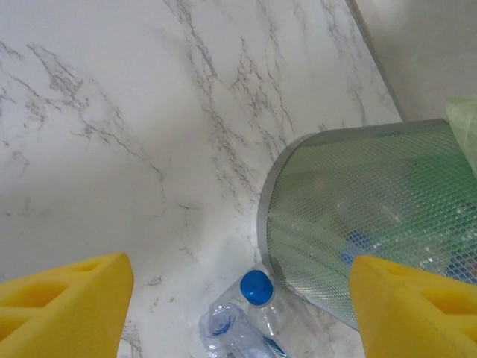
the blue-capped bottle seen at column 257, row 298 lateral offset relative to the gripper - Right: 1.6 cm.
the blue-capped bottle seen at column 257, row 298 ahead of fingertips along the tool axis - 12.2 cm.
